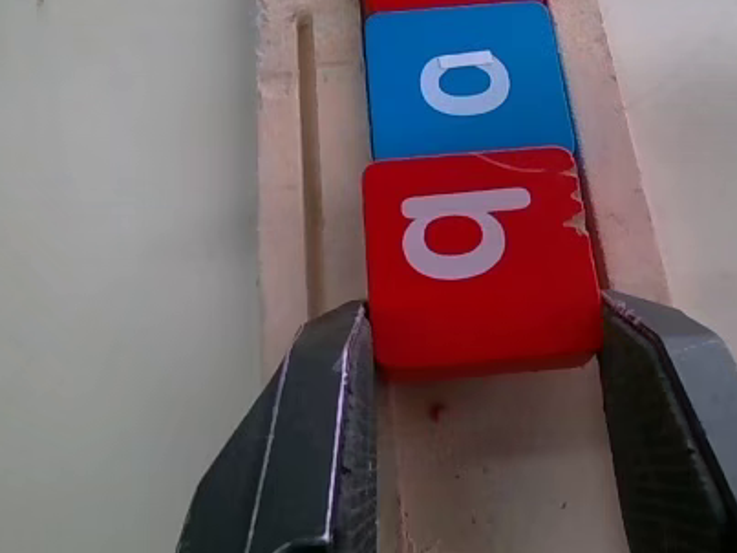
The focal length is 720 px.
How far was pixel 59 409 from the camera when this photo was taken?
11.4 centimetres

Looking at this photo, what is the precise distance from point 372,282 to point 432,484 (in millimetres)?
29

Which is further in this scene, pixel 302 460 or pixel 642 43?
pixel 642 43

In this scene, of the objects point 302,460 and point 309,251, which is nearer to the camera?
point 302,460

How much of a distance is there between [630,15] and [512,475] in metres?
0.083

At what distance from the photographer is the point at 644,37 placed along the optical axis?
0.403ft

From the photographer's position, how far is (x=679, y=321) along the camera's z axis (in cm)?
8.0

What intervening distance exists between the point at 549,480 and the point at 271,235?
55 millimetres

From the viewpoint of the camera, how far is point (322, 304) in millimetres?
110

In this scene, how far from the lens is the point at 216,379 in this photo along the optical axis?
11.2 cm

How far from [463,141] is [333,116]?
0.085 feet

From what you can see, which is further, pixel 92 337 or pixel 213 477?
pixel 92 337

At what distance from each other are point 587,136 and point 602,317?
0.039 meters

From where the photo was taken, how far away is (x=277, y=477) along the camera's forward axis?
65 millimetres

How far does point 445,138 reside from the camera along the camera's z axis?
0.107 meters

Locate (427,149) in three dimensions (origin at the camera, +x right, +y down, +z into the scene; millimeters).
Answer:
(9, -19, 107)

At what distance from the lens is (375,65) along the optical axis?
0.112 meters

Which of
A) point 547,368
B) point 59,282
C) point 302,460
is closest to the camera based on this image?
point 302,460

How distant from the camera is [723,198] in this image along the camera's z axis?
11.1 cm

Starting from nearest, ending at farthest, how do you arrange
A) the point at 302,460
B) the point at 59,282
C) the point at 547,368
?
the point at 302,460, the point at 547,368, the point at 59,282

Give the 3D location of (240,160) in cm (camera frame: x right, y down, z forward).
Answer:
(-2.2, -2.0, 12.5)

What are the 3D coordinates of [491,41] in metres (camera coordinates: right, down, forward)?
(0.019, -0.037, 0.112)

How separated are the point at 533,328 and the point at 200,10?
0.300 feet
